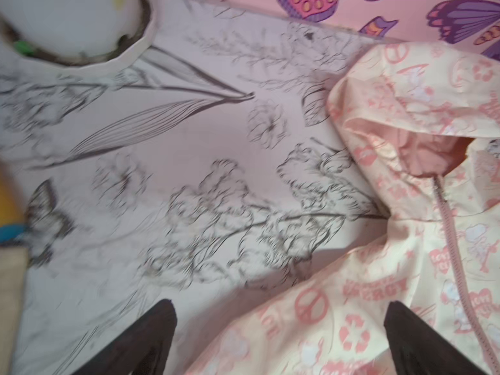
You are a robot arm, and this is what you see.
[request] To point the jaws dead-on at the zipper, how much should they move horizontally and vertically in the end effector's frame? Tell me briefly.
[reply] Just 23.6 cm right and 18.1 cm down.
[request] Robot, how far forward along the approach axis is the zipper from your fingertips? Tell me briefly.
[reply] Estimated 7.5 cm.
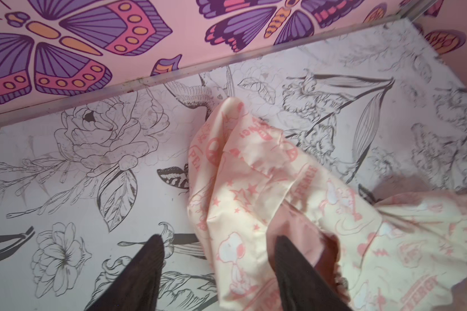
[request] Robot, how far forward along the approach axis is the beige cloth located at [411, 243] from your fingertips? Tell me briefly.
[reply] Estimated 9.6 cm.
